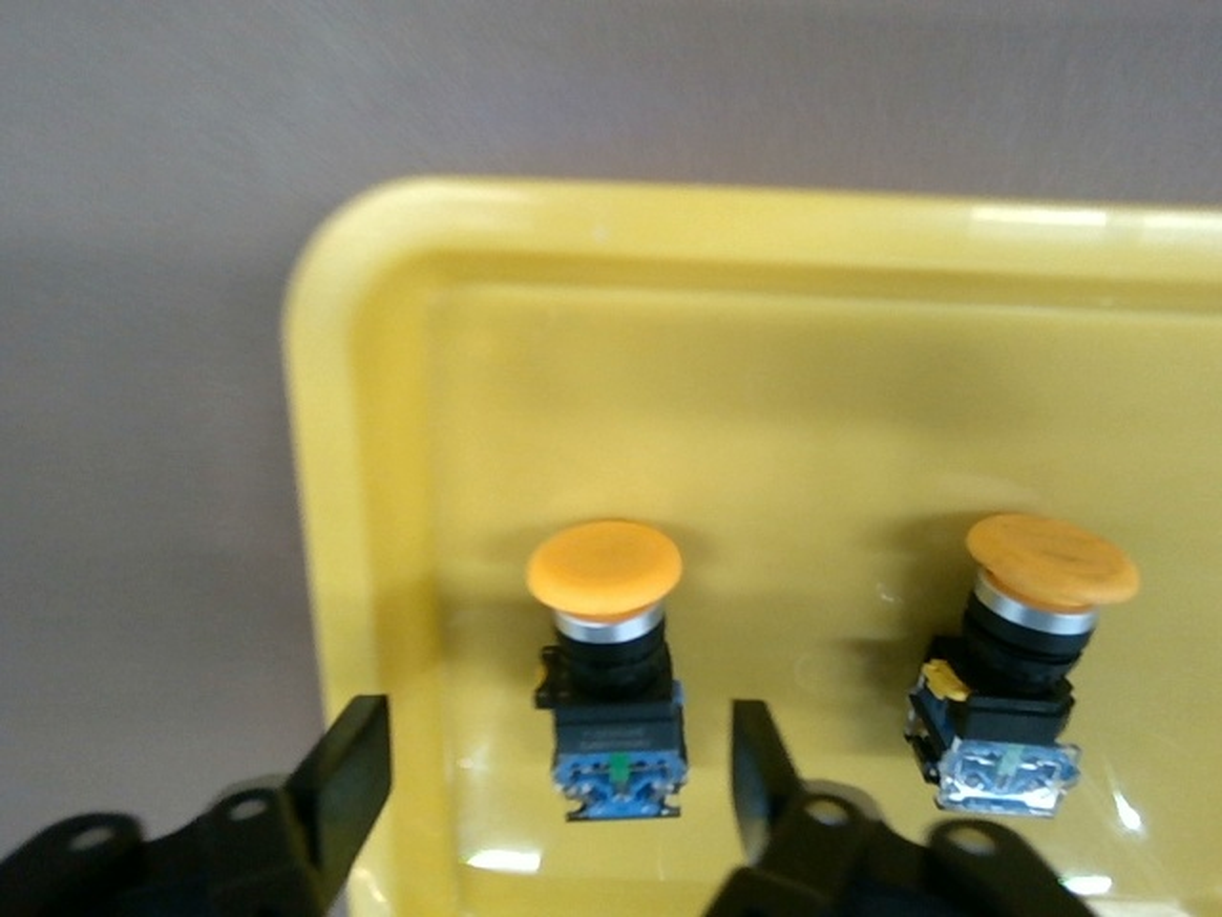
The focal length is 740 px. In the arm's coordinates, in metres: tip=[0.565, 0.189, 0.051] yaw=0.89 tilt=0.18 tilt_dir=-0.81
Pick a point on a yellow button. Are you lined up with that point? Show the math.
Yellow button: at (600, 572)
Spot straight below the gripper: (574, 667)
Error right in the picture ≈ 0.008 m
Error up in the picture ≈ 0.026 m
Picture right, in the arm's axes = (cos(yaw), sin(yaw)) = (cos(0.89), sin(0.89)) = (0.629, 0.777)
Picture up, in the arm's axes = (-sin(yaw), cos(yaw)) = (-0.777, 0.629)
Move = error right × picture right + error up × picture up = 0.008 × (0.629, 0.777) + 0.026 × (-0.777, 0.629) = (-0.015, 0.023) m
New position = tip + move = (0.565, 0.189) + (-0.015, 0.023) = (0.550, 0.212) m
Length of the move = √((-0.015)² + 0.023²) = 0.027 m
Lined up (within 0.02 m)? 0.027 ≥ 0.02, so no
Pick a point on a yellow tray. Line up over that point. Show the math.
Yellow tray: at (808, 383)
Spot straight below the gripper: (574, 667)
Error right in the picture ≈ 0.061 m
Error up in the picture ≈ 0.068 m
Picture right, in the arm's axes = (cos(yaw), sin(yaw)) = (cos(0.89), sin(0.89)) = (0.629, 0.777)
Picture up, in the arm's axes = (-sin(yaw), cos(yaw)) = (-0.777, 0.629)
Move = error right × picture right + error up × picture up = 0.061 × (0.629, 0.777) + 0.068 × (-0.777, 0.629) = (-0.014, 0.090) m
New position = tip + move = (0.565, 0.189) + (-0.014, 0.090) = (0.551, 0.279) m
Length of the move = √((-0.014)² + 0.090²) = 0.091 m
Already lined up (within 0.02 m)? 0.091 ≥ 0.02, so no
